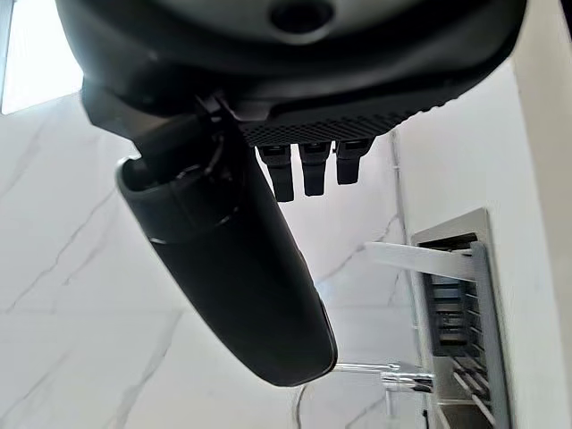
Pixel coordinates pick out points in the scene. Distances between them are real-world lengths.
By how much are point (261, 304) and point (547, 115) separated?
8.96 inches

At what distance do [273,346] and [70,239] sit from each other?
1.11 m

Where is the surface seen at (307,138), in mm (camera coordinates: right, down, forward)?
(7, -25, 82)

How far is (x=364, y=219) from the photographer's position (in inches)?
28.77

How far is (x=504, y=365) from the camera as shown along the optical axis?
0.777ft

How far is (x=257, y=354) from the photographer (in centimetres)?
8.6

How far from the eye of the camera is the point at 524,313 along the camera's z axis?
216mm

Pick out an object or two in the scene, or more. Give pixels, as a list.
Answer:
- dish rack [460, 307]

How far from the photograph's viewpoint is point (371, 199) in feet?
2.40

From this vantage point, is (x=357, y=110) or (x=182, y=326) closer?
(x=357, y=110)

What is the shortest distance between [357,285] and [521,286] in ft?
1.68

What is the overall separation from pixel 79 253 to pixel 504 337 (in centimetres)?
110.1

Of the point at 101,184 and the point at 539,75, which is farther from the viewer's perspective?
the point at 101,184

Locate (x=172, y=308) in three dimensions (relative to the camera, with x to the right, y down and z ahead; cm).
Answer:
(-33.2, 24.9, 78.8)

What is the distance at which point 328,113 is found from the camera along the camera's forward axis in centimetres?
6.5

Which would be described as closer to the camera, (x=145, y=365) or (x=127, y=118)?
(x=127, y=118)

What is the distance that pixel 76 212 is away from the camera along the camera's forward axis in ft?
3.03

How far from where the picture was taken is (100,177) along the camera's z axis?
91.1cm
